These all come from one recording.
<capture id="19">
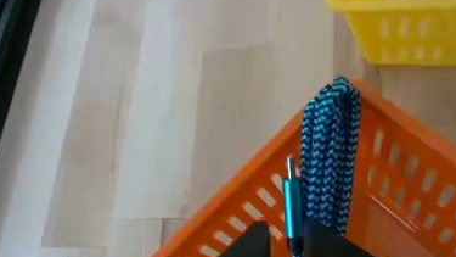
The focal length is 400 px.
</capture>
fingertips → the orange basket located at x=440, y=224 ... 59 millimetres.
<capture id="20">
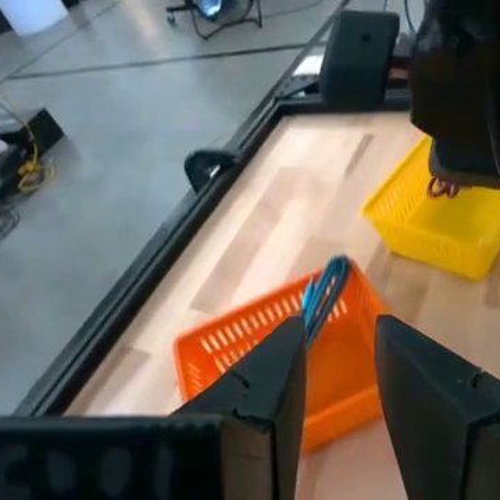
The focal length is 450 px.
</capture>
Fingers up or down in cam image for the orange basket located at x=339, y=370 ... Down.
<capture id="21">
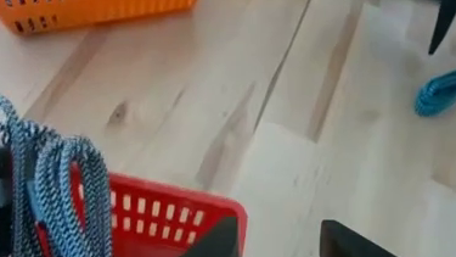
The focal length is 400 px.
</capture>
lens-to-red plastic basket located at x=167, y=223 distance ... 202 millimetres.
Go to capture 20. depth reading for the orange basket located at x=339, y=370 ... 349 millimetres.
